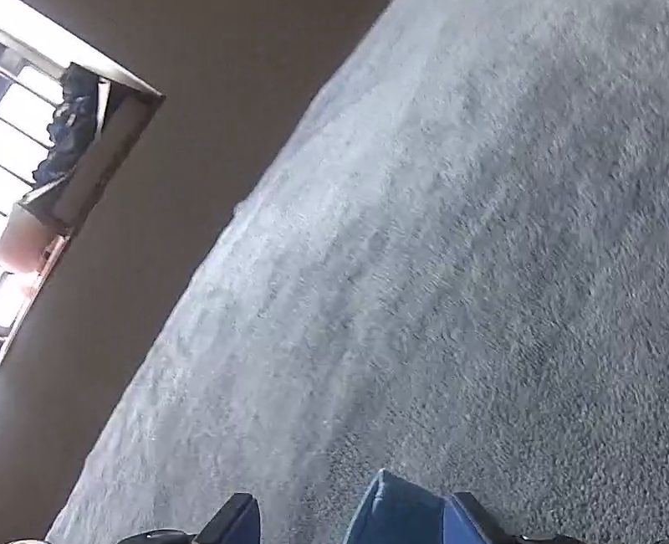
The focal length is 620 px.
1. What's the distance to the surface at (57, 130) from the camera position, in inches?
59.5 inches
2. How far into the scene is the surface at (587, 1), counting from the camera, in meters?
0.309 meters
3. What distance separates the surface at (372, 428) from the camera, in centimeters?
25.1 centimeters
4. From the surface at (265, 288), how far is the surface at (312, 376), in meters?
0.140 meters
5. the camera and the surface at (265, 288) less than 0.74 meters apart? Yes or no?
Yes
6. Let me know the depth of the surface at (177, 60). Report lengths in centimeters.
119.8 centimeters
